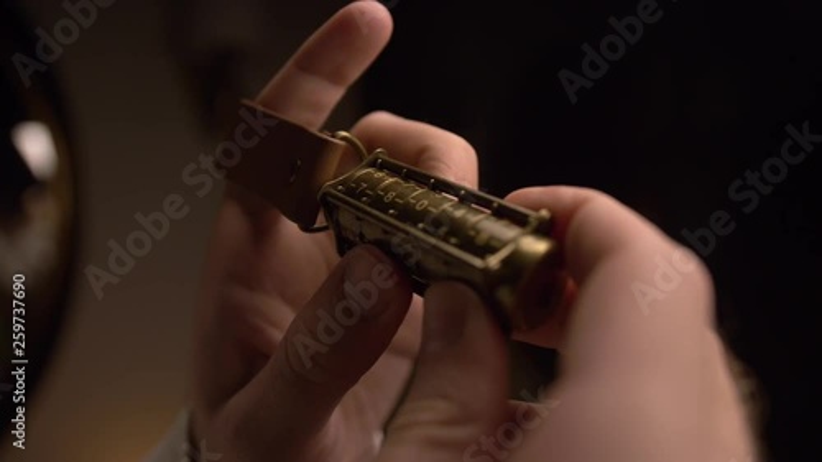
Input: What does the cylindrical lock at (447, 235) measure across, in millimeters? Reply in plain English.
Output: The cylindrical lock at (447, 235) has a width of 28 millimeters.
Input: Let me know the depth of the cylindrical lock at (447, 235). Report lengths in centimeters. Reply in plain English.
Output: From the lens, the cylindrical lock at (447, 235) is about 26.8 centimeters away.
